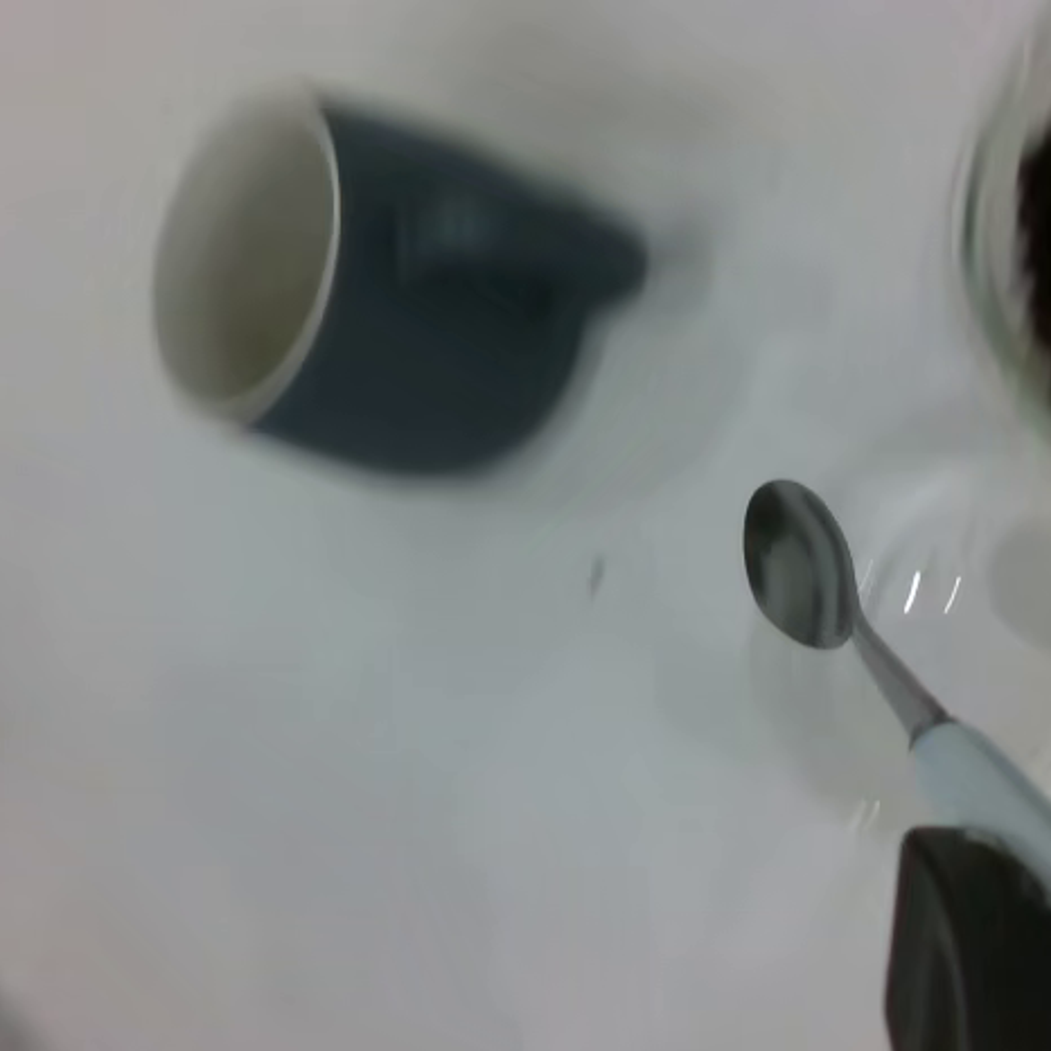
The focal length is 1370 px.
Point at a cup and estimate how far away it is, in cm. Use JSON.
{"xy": [375, 298], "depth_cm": 31.2}
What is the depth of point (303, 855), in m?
0.429
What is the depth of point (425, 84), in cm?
41.9
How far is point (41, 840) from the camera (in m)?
0.535
